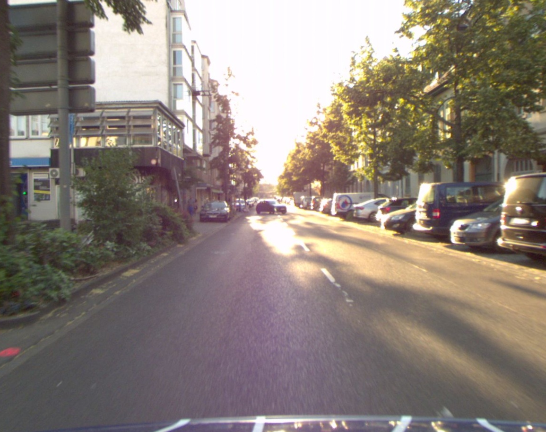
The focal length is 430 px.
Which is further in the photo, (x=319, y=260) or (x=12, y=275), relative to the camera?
(x=319, y=260)

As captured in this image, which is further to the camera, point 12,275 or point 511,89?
point 511,89

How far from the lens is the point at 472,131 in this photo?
60.8 ft

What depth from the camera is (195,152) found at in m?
41.3

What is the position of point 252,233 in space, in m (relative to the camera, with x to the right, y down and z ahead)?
(-1.02, 0.77, 20.20)

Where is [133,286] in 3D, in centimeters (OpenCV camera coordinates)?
(-273, 135, 834)

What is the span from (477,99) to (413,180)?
67.4 feet

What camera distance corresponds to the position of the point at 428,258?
11782 millimetres

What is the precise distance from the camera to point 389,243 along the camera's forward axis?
15215mm

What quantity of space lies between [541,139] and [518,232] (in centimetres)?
844

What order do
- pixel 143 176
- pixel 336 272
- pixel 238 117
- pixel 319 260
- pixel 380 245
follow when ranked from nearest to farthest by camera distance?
pixel 336 272
pixel 319 260
pixel 380 245
pixel 143 176
pixel 238 117

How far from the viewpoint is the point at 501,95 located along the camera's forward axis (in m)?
14.8

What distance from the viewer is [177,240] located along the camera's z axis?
47.2 feet

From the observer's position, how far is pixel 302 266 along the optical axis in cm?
1022

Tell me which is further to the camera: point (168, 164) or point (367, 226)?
point (168, 164)

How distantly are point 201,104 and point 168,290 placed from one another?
37.9m

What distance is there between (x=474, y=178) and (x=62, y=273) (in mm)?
24741

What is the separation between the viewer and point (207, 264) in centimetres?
1092

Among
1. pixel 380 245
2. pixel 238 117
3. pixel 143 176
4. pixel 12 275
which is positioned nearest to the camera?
pixel 12 275

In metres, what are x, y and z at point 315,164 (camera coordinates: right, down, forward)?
(5.52, -6.92, 57.13)

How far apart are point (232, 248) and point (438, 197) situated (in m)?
6.82

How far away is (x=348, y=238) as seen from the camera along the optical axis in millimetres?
17330

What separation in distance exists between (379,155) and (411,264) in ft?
67.8
